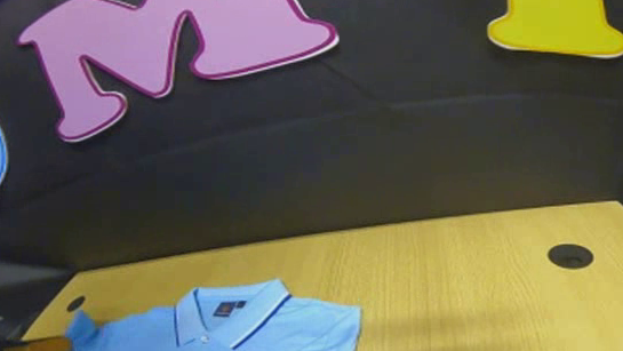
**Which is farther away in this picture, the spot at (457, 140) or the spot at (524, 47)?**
Measured from the camera, the farther of the spot at (457, 140) and the spot at (524, 47) is the spot at (457, 140).

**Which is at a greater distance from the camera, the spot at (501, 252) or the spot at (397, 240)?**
Measured from the camera, the farther of the spot at (501, 252) and the spot at (397, 240) is the spot at (397, 240).

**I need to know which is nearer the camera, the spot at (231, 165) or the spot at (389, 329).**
Of the two, the spot at (231, 165) and the spot at (389, 329), the one nearest the camera is the spot at (389, 329).

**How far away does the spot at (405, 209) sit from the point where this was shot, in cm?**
The camera's distance to the spot at (405, 209) comes out to 51.3 cm.

